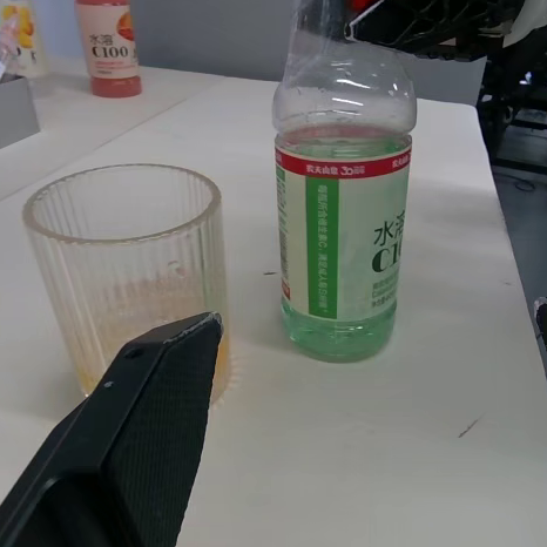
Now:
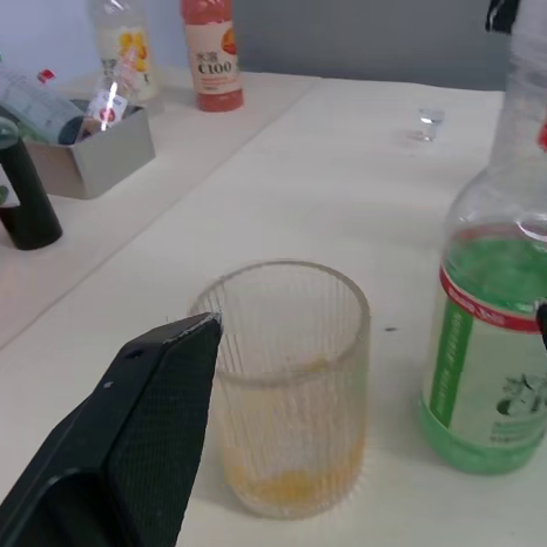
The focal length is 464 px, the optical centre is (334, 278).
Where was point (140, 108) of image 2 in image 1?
[21, 77]
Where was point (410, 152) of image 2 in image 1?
hidden
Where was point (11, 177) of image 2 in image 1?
out of view
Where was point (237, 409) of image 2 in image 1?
[77, 281]
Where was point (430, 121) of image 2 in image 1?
hidden
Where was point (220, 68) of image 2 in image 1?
[115, 52]
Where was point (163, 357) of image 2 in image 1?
on the gripper
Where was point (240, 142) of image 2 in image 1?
[133, 123]
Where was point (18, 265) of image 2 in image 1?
out of view
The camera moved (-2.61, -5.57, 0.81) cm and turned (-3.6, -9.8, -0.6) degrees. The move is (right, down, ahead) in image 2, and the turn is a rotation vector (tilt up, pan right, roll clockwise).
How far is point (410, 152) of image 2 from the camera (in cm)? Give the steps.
Same point in image 1: hidden, so can't triangulate
Depth: about 50.2 cm
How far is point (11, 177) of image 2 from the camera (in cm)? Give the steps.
Same point in image 1: out of view, so can't triangulate
Depth: about 33.4 cm
